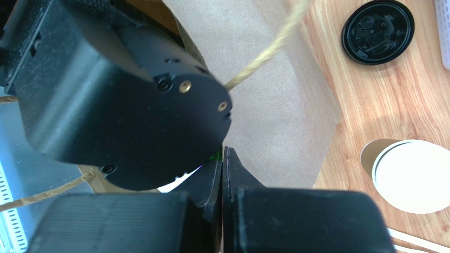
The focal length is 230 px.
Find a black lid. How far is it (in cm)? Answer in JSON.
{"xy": [378, 27], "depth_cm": 33.6}
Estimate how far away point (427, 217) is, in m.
0.364
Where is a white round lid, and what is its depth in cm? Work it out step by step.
Position in the image: (411, 181)
Edges: (412, 142), (412, 212)
Size in pixels = 212 - 142 = 70 px
True size ≈ 8.8 cm
Distance from the camera = focal length * true size / size in pixels = 230 * 8.8 / 70 = 28.9 cm
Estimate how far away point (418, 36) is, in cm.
34.4
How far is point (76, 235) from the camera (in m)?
0.031
